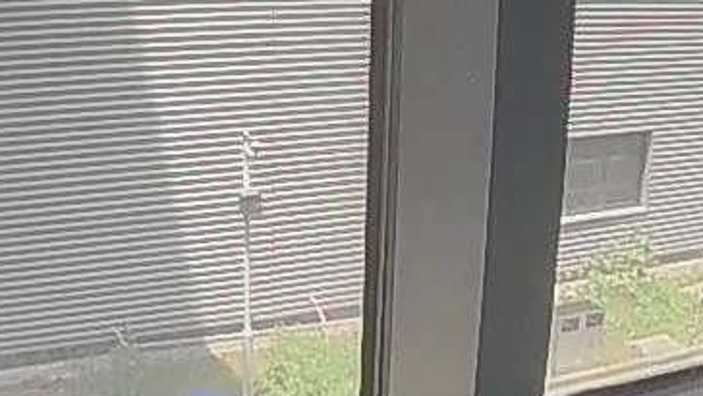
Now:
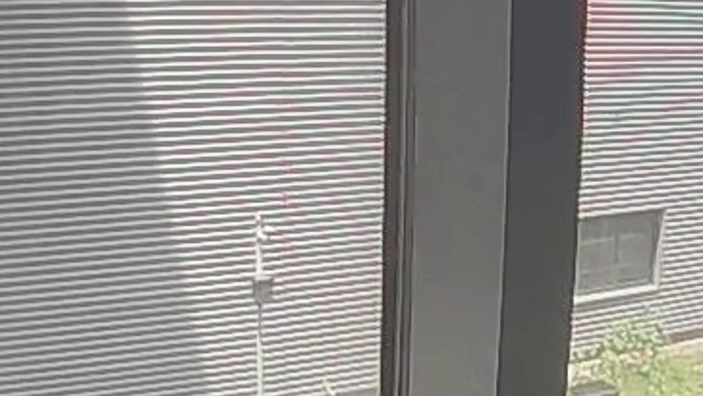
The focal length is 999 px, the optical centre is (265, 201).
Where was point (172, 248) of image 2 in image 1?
[164, 164]
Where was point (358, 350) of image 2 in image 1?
[344, 262]
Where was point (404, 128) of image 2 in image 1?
[394, 42]
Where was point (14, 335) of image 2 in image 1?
[0, 249]
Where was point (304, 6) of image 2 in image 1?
out of view
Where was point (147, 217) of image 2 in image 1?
[139, 133]
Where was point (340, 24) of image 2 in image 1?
out of view
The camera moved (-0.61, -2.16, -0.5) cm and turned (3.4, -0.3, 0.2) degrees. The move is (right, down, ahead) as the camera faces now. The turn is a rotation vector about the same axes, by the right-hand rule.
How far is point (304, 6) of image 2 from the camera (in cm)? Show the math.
Match in image 1: out of view, so can't triangulate
Depth by eye ≈ 78.5 cm
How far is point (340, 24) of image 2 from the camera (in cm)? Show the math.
Match in image 1: out of view, so can't triangulate
Depth by eye ≈ 79.8 cm
